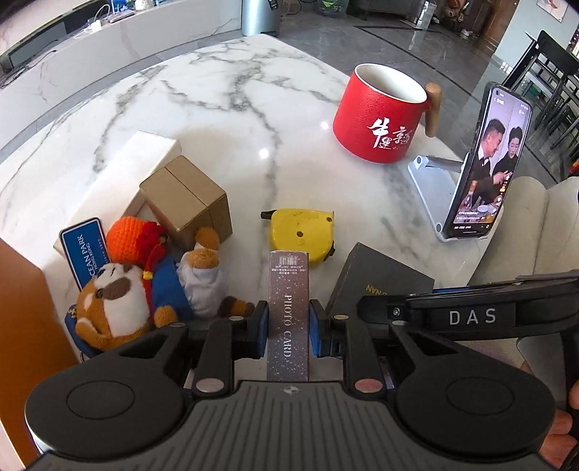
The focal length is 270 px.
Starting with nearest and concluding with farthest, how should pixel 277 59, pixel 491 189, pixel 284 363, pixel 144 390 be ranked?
1. pixel 144 390
2. pixel 284 363
3. pixel 491 189
4. pixel 277 59

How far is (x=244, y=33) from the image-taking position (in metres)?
1.342

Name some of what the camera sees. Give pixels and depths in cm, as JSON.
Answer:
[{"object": "phone", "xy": [488, 163], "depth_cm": 18.9}, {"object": "yellow tape measure", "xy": [301, 231], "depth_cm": 22.2}, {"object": "tan box", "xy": [188, 203], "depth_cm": 17.7}, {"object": "white box", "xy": [138, 174], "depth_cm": 22.1}, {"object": "red mug", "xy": [384, 112], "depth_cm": 22.9}, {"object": "marble table", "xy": [225, 108], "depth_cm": 31.8}]

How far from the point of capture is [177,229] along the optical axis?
16.8 centimetres

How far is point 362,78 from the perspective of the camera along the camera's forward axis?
246 millimetres

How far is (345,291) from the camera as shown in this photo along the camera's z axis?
0.613 ft

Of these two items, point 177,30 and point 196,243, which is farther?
point 177,30

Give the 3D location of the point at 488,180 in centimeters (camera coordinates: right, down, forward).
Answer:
(18.8, -5.9, 20.0)

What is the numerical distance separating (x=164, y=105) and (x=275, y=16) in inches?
58.92

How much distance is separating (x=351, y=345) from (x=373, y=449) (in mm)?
41

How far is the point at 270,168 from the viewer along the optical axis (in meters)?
0.275

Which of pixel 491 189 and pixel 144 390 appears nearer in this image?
pixel 144 390

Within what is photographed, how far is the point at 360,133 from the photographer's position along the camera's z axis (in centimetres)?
25.9

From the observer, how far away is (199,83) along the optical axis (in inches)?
13.64

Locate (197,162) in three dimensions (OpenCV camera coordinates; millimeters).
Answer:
(-100, -87, 271)

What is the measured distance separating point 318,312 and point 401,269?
10.9 centimetres

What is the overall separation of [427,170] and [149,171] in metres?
0.309

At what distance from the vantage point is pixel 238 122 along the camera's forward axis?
1.006ft
